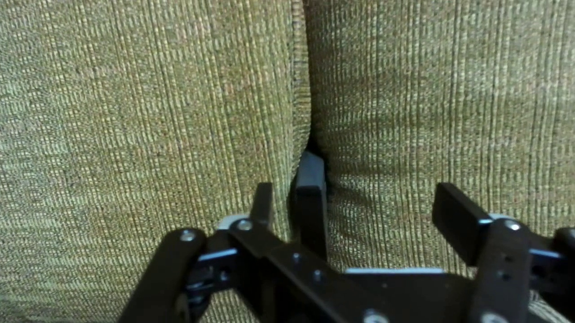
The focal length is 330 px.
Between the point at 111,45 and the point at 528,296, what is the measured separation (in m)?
0.217

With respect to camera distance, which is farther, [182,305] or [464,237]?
[464,237]

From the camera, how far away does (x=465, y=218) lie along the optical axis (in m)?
0.132

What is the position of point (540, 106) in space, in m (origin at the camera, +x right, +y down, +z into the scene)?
(0.139, -0.031, 0.182)

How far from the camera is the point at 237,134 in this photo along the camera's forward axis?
18.7 centimetres

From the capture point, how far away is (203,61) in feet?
0.600

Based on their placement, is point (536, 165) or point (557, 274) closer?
point (557, 274)

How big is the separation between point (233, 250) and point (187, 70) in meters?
0.115

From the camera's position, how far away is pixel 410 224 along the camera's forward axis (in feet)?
0.705

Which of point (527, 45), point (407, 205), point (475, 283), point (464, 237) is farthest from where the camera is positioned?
point (407, 205)

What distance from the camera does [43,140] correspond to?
209 millimetres

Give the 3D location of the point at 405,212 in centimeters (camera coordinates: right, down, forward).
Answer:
(7.6, 3.3, 21.4)

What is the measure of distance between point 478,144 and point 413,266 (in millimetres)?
90

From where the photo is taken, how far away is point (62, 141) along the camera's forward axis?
0.206 metres

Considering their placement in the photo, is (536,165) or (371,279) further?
(536,165)

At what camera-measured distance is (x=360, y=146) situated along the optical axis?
0.220 meters

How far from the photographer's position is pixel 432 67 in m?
0.191

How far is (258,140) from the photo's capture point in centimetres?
18.6

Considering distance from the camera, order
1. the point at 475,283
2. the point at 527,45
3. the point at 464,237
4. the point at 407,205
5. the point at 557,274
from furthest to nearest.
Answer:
the point at 407,205 → the point at 527,45 → the point at 464,237 → the point at 557,274 → the point at 475,283

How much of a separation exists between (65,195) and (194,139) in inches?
3.93

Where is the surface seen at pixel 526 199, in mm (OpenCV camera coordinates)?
(140, 22, 195)

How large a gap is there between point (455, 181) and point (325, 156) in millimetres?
88

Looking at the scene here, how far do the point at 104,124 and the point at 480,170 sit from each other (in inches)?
8.91
